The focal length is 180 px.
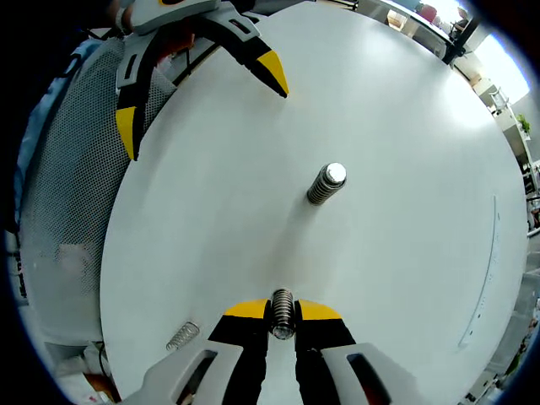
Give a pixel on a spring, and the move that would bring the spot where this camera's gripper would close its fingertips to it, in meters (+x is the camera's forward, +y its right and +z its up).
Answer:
(282, 312), offset (-0.032, -0.001, 0.005)

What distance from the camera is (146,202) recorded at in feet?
0.484

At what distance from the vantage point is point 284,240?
0.143 meters

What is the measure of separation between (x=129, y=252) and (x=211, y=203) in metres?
0.115

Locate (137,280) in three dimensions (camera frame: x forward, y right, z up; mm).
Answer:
(138, -150, -70)

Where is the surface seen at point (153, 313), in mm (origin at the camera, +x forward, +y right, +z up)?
(134, -130, -104)

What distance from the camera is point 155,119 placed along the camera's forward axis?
0.524 feet

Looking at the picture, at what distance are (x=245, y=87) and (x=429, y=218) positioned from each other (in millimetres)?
251

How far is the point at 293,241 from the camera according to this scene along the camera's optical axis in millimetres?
143

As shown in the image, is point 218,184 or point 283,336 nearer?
point 283,336

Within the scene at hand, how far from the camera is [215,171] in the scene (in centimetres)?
15.0

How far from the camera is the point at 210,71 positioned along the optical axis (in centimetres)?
16.8

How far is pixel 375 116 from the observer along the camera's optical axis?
0.157 meters

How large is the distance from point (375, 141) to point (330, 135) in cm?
5.0

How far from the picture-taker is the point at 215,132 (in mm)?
155

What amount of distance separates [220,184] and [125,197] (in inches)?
4.87
